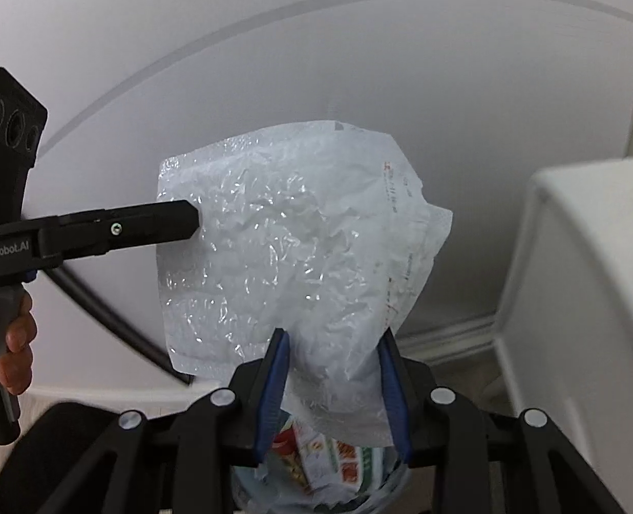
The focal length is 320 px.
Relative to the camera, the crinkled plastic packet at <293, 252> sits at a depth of 13.1 centimeters.
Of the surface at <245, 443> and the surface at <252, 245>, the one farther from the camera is the surface at <252, 245>.
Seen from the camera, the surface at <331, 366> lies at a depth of 11.9 centimeters.
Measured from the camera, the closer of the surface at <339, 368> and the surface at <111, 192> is the surface at <339, 368>.
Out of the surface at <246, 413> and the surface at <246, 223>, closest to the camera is the surface at <246, 413>.
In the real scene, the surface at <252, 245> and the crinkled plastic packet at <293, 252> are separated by 2.1 centimeters, point to point.
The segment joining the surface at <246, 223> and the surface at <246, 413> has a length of 8.7 centimeters.
